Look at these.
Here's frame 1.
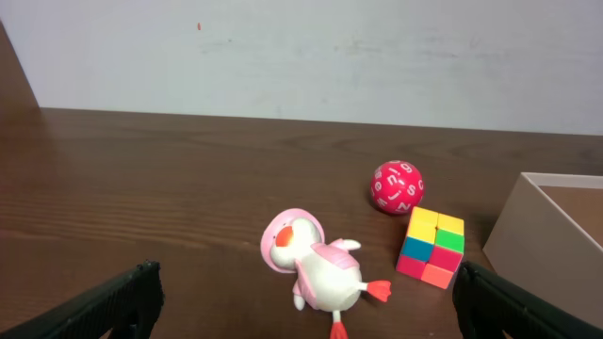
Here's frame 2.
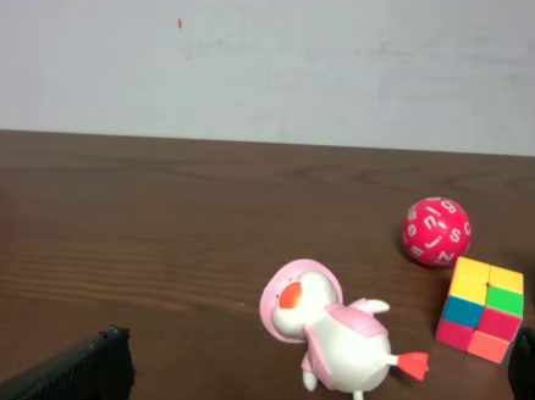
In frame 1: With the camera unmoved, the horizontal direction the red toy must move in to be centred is left.
